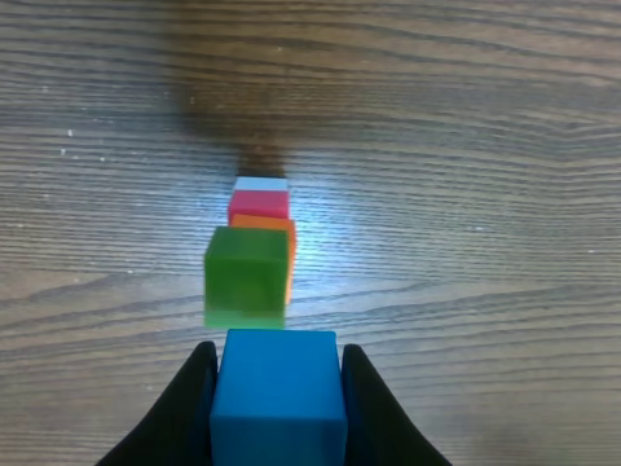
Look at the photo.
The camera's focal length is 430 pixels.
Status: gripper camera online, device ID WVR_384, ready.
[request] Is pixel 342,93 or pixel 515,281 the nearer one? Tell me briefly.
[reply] Pixel 342,93.
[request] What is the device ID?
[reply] The device ID is WVR_384.
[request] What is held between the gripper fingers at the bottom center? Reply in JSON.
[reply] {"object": "blue cube"}
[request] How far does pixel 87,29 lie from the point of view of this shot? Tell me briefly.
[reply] 19.2 cm from the camera.
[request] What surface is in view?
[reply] A wood-grain surface.
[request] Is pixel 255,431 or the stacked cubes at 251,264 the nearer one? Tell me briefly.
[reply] Going with pixel 255,431.
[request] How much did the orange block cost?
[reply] Can't tell from the photo.
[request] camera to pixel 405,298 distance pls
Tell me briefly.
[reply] 25.3 cm from the camera.
